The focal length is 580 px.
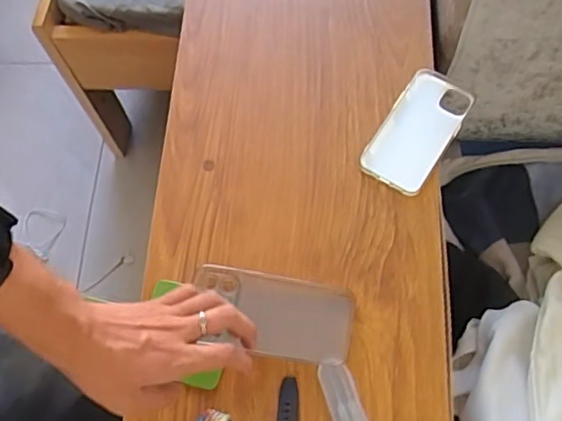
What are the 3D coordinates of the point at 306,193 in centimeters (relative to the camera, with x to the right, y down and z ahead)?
(2.7, -1.8, 62.1)

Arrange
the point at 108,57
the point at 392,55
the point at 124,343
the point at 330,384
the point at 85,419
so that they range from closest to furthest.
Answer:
1. the point at 124,343
2. the point at 330,384
3. the point at 392,55
4. the point at 85,419
5. the point at 108,57

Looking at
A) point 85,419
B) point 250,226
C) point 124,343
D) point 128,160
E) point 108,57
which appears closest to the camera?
point 124,343

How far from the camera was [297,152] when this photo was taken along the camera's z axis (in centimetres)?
64.0

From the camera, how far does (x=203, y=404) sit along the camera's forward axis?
1.792 ft

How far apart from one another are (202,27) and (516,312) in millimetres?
510

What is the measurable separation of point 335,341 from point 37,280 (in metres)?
0.267

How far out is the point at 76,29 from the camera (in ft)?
3.217

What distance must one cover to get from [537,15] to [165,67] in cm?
62.4

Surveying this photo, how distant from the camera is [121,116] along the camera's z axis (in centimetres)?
130.0

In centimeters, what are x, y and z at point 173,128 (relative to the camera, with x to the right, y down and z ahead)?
(-12.0, -9.1, 65.3)

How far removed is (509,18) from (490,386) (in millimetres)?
391

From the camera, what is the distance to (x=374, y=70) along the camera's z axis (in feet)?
2.217

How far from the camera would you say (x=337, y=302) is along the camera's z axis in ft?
1.839

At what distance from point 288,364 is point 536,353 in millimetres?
266

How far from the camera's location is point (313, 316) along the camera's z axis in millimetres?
556

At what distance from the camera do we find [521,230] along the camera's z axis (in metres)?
0.742

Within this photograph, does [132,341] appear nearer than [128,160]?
Yes

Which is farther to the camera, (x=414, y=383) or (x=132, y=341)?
(x=414, y=383)

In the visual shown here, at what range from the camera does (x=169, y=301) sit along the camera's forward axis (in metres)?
0.486

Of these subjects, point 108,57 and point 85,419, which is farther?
point 108,57

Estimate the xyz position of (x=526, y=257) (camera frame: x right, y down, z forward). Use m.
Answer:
(0.313, 0.059, 0.735)
